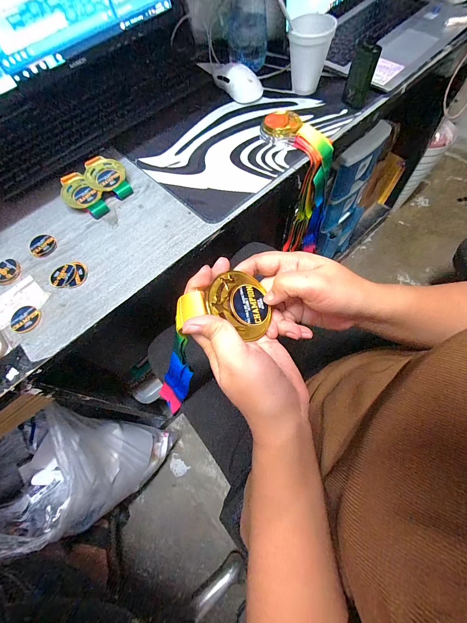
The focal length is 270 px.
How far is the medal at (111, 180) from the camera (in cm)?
45.1
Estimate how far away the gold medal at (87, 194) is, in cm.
44.1
